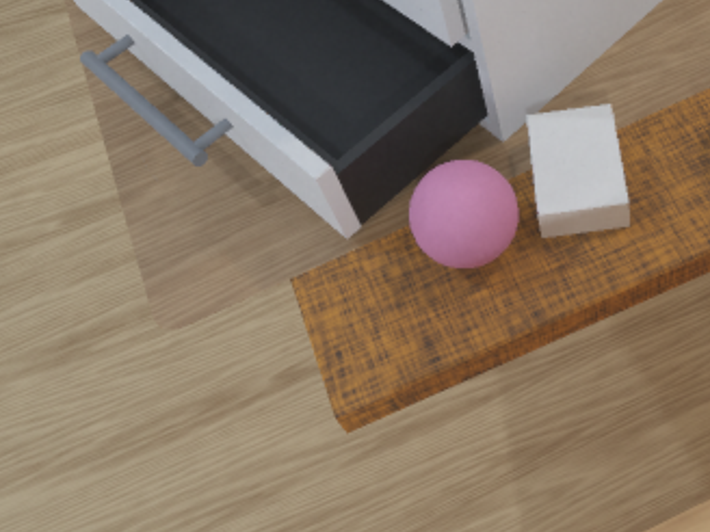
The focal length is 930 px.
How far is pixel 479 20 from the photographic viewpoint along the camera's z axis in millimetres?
532

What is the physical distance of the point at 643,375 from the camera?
137.9 centimetres

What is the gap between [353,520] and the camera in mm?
1400

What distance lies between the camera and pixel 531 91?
2.015ft

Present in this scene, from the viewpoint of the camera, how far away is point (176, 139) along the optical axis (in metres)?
0.633

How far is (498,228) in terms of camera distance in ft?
1.780

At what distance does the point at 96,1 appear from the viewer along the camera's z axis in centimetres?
69.8
